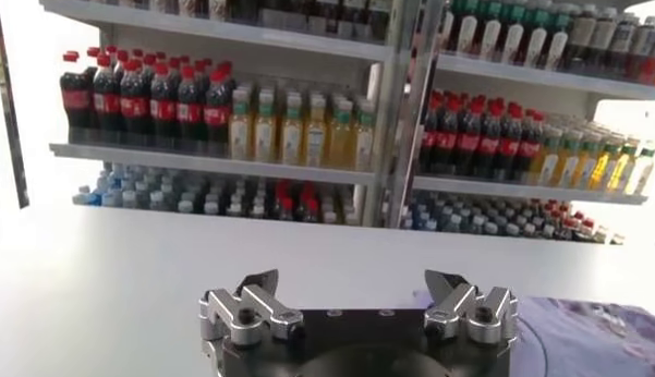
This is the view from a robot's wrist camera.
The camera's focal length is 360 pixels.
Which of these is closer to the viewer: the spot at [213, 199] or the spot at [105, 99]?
The spot at [105, 99] is in front.
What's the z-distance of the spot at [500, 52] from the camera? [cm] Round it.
Approximately 106 cm.
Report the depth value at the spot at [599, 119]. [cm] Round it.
Approximately 146 cm.
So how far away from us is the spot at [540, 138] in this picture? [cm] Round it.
I'd estimate 112 cm.
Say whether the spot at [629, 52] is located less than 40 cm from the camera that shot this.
No.
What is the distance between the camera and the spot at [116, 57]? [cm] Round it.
I'd estimate 109 cm.
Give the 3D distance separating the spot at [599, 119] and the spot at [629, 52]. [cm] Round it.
Just about 42 cm.
